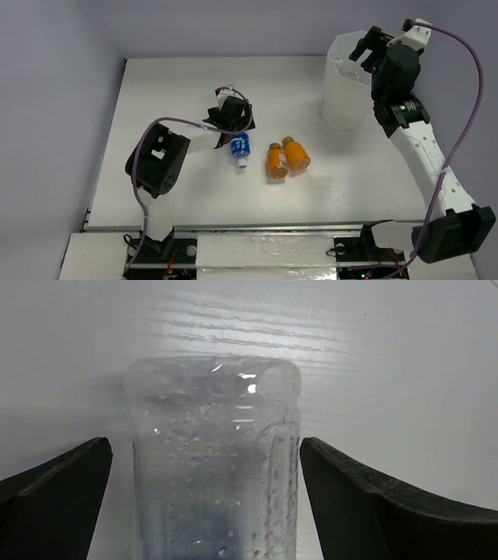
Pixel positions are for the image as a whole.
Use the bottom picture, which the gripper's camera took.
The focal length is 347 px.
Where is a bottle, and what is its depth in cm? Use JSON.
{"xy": [214, 480], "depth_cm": 14.2}
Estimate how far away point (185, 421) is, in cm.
14.3
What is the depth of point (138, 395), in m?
0.147
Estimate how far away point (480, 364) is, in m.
0.201
